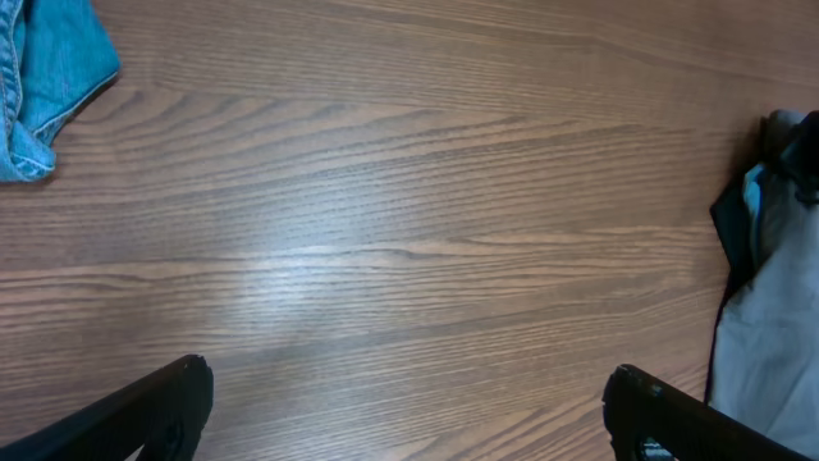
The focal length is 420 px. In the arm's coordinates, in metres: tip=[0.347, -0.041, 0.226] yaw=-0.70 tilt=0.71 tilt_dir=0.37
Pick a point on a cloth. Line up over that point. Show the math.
Cloth: pixel (58, 55)
Going straight down, the gripper lands at: (288, 320)
Error right in the picture ≈ -0.151 m
Error up in the picture ≈ 0.164 m
Picture right, in the arm's axes = (cos(yaw), sin(yaw)) = (cos(-0.70), sin(-0.70)) = (0.765, -0.644)
Picture up, in the arm's axes = (-sin(yaw), cos(yaw)) = (0.644, 0.765)
Move = error right · picture right + error up · picture up = -0.151 · (0.765, -0.644) + 0.164 · (0.644, 0.765) = (-0.010, 0.223) m
New position = tip + move = (0.347, -0.041) + (-0.010, 0.223) = (0.337, 0.182) m
Length of the move = √((-0.010)² + 0.223²) = 0.223 m
Lined up already (within 0.02 m)? 0.223 ≥ 0.02, so no
